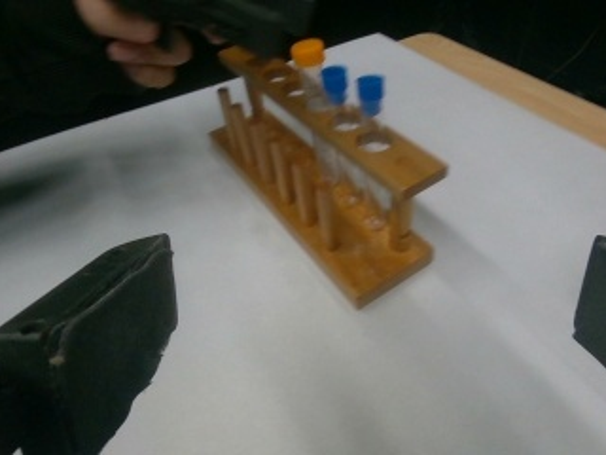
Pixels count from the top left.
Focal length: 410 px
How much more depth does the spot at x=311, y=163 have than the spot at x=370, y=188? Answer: Close to 69 mm.
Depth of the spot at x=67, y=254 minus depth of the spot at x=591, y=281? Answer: Depth difference is 257 mm.
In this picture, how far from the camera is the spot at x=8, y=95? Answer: I'd estimate 309 mm.
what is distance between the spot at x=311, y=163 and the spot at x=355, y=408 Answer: Roughly 201 mm in a straight line.
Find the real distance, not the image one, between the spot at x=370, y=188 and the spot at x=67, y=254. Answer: Around 241 mm.
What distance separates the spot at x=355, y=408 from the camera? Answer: About 224 mm from the camera.
